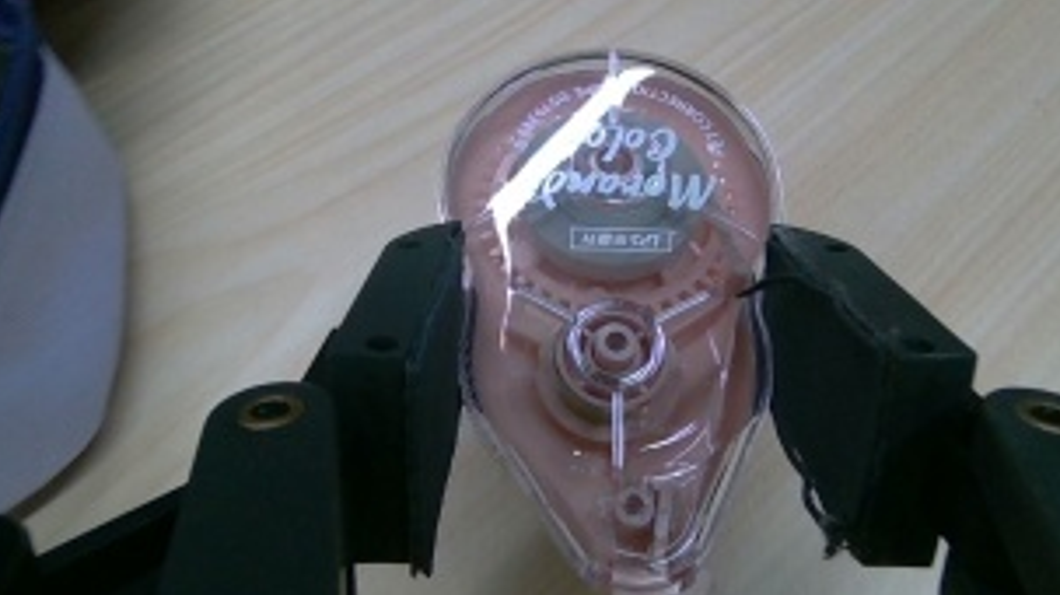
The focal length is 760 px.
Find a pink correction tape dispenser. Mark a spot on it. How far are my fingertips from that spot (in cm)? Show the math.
Where the fingertips would meet: at (617, 299), depth ≈ 11.4 cm
Pink correction tape dispenser: at (610, 187), depth ≈ 9.8 cm
Forward = object depth - fingertip depth = 9.8 - 11.4 = -1.6 cm
Right of the fingertips ≈ -0.2 cm
Down from the fingertips ≈ -1.5 cm
Straight-line distance = √(forward² + right² + down²) = √((-1.6)² + (-0.2)² + (-1.5)²) = 2.2 cm
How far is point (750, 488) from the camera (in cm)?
13.5
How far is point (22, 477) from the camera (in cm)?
12.3
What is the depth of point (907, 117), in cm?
18.4
